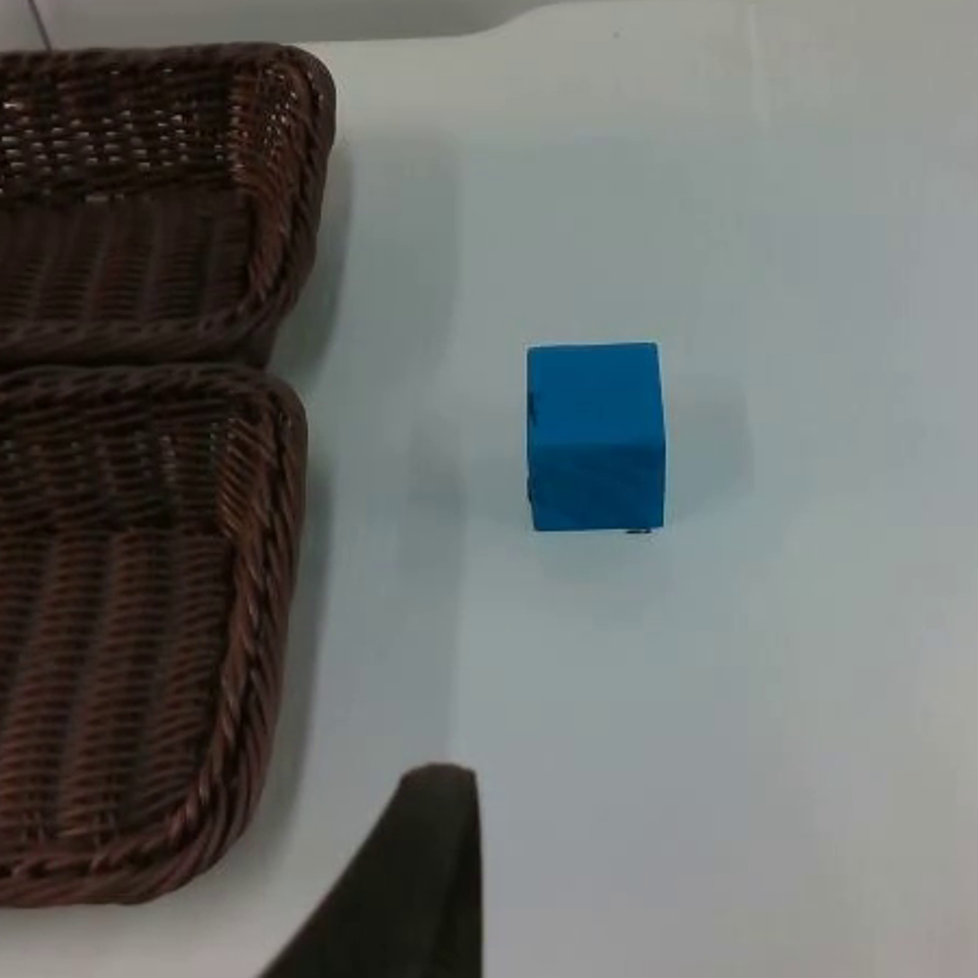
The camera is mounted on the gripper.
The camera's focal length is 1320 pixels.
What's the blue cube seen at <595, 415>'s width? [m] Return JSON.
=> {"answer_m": 0.047}
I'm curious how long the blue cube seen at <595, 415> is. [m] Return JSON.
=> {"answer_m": 0.066}
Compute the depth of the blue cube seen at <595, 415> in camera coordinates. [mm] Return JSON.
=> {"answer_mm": 459}
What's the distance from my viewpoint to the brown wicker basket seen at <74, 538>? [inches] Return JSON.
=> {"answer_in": 19.1}
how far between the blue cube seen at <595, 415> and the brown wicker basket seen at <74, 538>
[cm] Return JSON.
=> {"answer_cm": 19.6}
